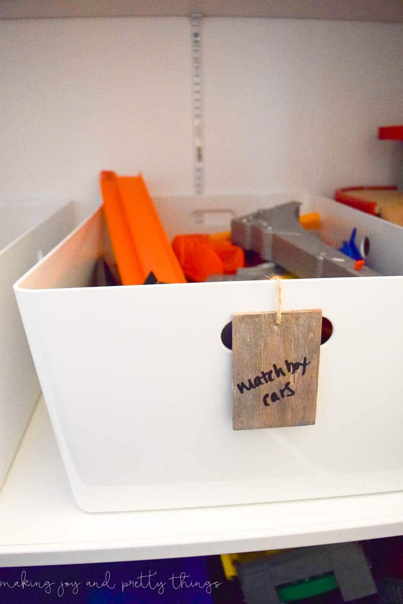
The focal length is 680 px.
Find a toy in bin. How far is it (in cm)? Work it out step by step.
Position in the image: (136, 232)
Opposite edges: (111, 172), (158, 281)
Span in the image = √((158 - 111)² + (281 - 172)²) = 119 px
Actual span ≈ 12.2 cm
Depth = focal length × actual span / span in the image = 680 × 12.2 / 119 = 69.7 cm
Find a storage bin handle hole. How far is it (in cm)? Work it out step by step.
Position in the image: (323, 337)
Opposite edges: (221, 335), (332, 329)
Span in the image = √((332 - 221)² + (335 - 329)²) = 111 px
Actual span ≈ 8.6 cm
Depth = focal length × actual span / span in the image = 680 × 8.6 / 111 = 52.7 cm
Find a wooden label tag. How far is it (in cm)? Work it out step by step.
Position in the image: (275, 369)
Opposite edges: (267, 427), (282, 312)
Span in the image = √((282 - 267)² + (427 - 312)²) = 116 px
Actual span ≈ 8.2 cm
Depth = focal length × actual span / span in the image = 680 × 8.2 / 116 = 48.1 cm
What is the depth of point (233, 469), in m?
0.529
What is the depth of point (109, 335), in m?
0.472
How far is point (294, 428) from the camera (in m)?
0.517
